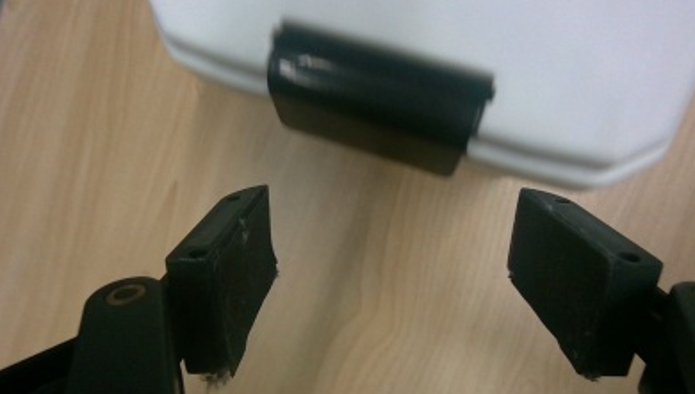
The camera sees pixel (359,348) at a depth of 27 cm.
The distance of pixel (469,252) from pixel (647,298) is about 19 cm.
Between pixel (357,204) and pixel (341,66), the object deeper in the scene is pixel (357,204).
